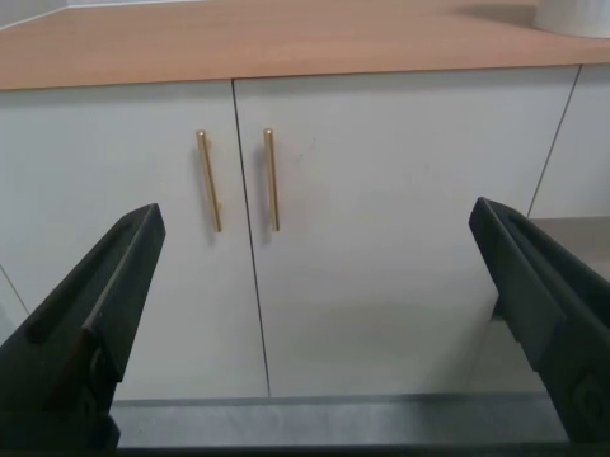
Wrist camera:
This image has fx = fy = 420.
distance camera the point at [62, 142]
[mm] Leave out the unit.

499

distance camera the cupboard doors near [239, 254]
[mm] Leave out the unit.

620

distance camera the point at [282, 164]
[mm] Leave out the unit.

532

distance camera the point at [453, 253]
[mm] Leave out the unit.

637

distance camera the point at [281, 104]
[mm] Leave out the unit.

484

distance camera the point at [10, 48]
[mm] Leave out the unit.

550

